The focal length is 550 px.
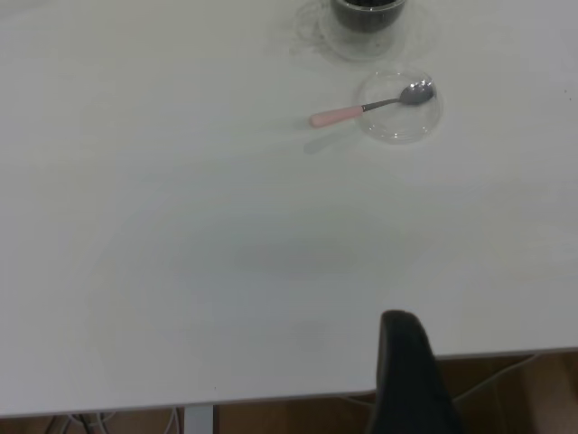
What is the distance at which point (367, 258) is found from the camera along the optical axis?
0.50 meters

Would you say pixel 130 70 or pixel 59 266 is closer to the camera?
pixel 59 266

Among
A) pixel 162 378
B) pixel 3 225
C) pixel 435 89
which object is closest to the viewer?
pixel 162 378

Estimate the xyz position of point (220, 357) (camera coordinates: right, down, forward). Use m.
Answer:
(-0.062, 0.112, 0.464)

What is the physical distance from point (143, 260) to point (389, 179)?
243 mm

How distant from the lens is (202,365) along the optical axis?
46.2 centimetres

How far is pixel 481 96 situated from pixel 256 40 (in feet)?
0.81

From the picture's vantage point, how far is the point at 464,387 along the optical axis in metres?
1.17

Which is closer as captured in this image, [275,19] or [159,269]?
[159,269]

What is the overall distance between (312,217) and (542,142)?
23.9 centimetres

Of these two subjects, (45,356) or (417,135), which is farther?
(417,135)

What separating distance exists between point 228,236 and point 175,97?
171 millimetres

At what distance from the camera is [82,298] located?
48.9cm

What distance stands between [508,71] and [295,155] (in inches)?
9.54

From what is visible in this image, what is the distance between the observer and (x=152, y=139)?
557 mm

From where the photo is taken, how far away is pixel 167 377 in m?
0.46

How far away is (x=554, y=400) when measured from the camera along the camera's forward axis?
3.785 ft

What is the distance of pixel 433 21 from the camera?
61.3 centimetres

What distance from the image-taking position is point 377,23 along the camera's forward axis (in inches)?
21.40

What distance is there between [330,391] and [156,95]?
0.34m

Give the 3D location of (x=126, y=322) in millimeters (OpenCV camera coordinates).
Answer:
(-145, 85, 479)

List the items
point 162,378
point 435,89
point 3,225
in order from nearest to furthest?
point 162,378
point 3,225
point 435,89

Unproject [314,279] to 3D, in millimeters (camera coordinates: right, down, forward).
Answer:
(17, 50, 490)
